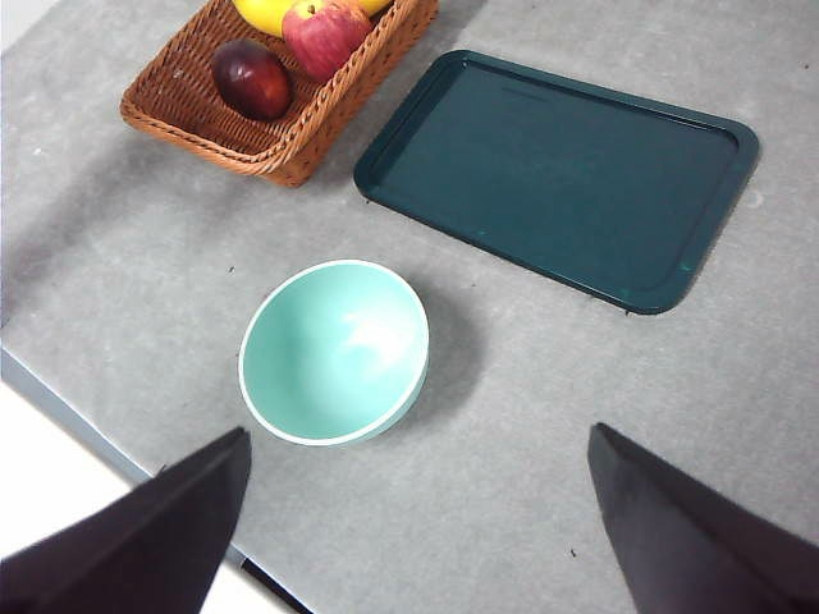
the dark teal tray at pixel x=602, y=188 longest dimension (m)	0.27
